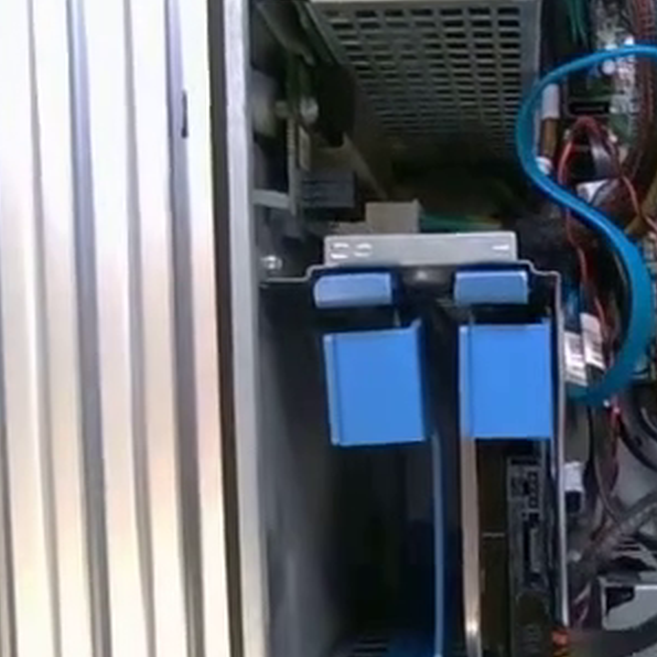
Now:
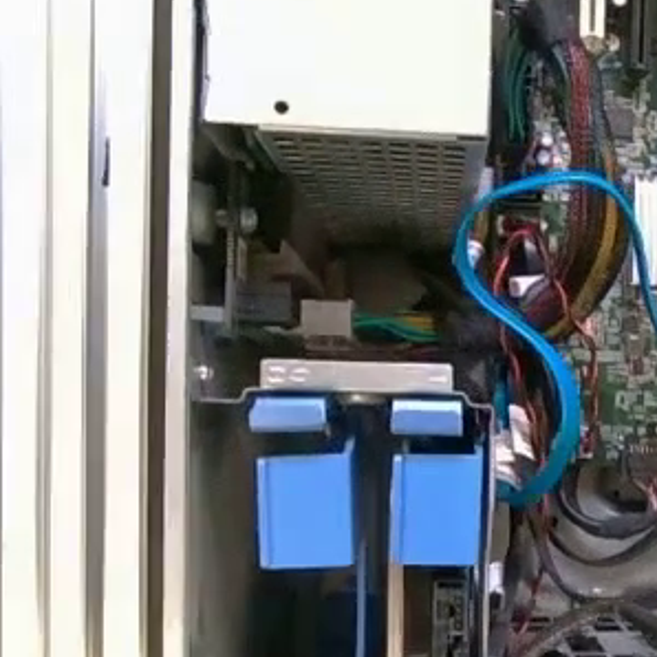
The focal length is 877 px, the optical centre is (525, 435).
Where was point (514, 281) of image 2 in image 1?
[583, 186]
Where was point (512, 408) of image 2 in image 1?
[584, 317]
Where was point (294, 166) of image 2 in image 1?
[352, 55]
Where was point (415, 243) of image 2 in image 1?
[480, 152]
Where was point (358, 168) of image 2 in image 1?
[414, 52]
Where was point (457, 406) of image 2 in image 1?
[522, 274]
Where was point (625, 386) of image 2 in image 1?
out of view
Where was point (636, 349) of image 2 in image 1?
out of view
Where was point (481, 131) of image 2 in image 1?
out of view
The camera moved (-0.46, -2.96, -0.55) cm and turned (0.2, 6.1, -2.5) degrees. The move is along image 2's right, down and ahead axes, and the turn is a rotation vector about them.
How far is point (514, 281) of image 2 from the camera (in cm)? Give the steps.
Same point in image 1: (583, 186)
Lens distortion: small
Corrected for the turn = (583, 186) rotated by (-0.2, -6.1, 2.5) degrees = (500, 191)
Shift in y = 191 - 281 = -90 px
Pixels from centre = 191 - 435 = -244 px
Depth = (focal length × move down - pixels from centre × move ahead) / shift = (877 × (-2.96) - (-244) × (-0.55)) / (-90) = (-2595.92 - 134.2) / (-90) = -2730.12 / (-90) = 30.3 cm
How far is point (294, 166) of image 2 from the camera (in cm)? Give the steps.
Same point in image 1: (352, 55)
Lens distortion: small
Corrected for the turn = (352, 55) rotated by (-0.2, -6.1, 2.5) degrees = (270, 39)
Shift in y = 39 - 166 = -127 px
Pixels from centre = 39 - 435 = -396 px
Depth = (focal length × move down - pixels from centre × move ahead) / shift = (877 × (-2.96) - (-396) × (-0.55)) / (-127) = (-2595.92 - 217.8) / (-127) = -2813.72 / (-127) = 22.2 cm
